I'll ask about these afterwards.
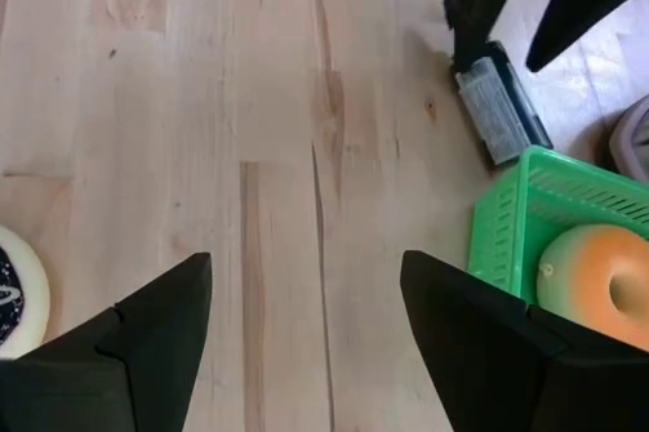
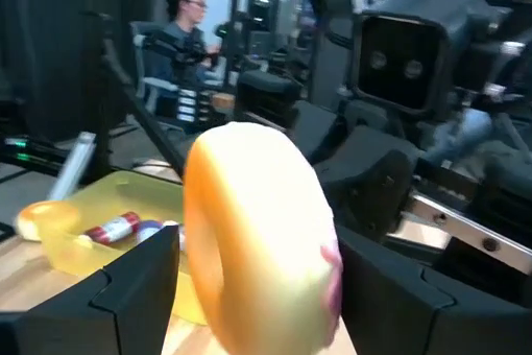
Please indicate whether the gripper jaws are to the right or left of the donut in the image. right
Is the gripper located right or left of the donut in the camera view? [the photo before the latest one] left
